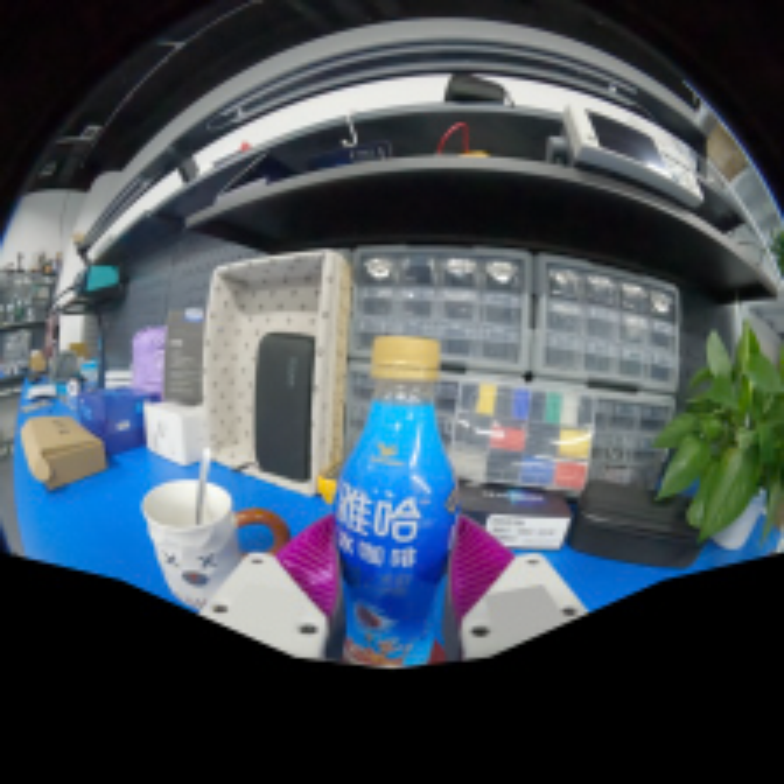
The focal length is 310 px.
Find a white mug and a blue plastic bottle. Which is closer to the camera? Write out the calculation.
White mug: at (194, 558), depth ≈ 15.3 cm
Blue plastic bottle: at (397, 512), depth ≈ 10.0 cm
Comparison: 10.0 < 15.3
Answer: blue plastic bottle
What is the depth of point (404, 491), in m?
0.101
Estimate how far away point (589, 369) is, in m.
0.385
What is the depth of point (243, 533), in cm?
31.2
